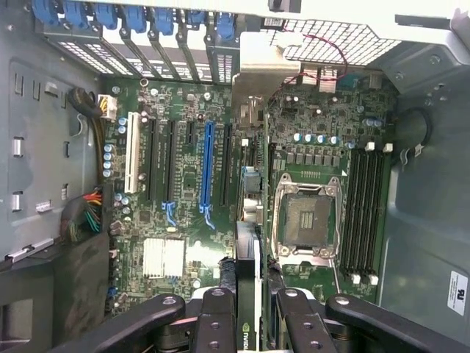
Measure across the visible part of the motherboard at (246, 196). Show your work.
Actual size ≈ 30.4 cm
Opposite edges: (114, 196), (385, 198)
Apparent size = √((385 − 114)² + (198 − 196)²) = 271 px
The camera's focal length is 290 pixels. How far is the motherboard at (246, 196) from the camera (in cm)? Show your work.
Depth = focal length × actual size / apparent size = 290 × 30.4 / 271 = 32.5 cm
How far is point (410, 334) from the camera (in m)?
0.079
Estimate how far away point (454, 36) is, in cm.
18.5
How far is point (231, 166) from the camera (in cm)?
32.1
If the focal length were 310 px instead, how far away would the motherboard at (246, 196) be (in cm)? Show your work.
Depth = focal length × actual size / apparent size = 310 × 30.4 / 271 = 34.8 cm
